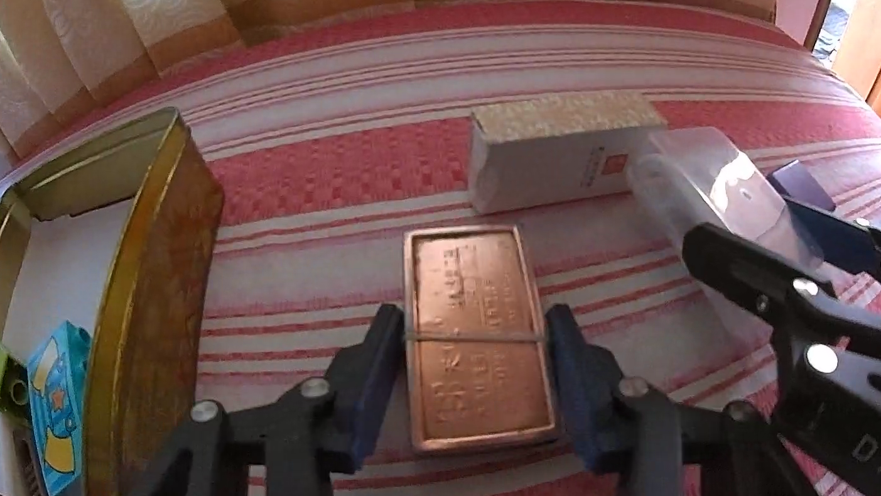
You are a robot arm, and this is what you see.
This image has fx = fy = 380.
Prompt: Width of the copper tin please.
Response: 4.0 centimeters

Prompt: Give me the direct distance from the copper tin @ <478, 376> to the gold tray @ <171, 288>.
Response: 11.3 centimeters

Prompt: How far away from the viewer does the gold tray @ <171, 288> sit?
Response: Looks like 10.6 centimeters.

